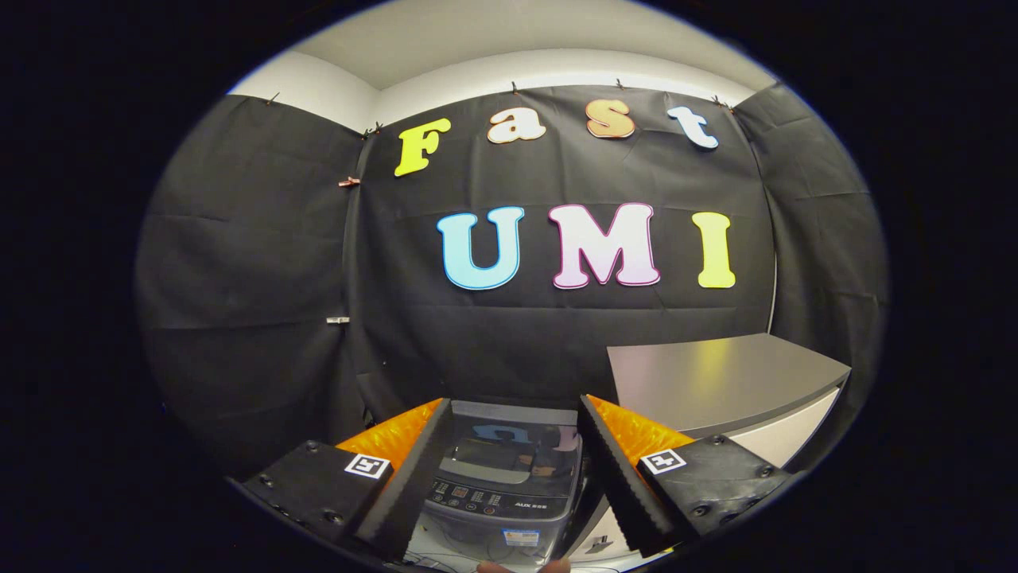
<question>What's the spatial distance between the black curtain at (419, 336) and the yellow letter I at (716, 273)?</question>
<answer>111.0 centimetres</answer>
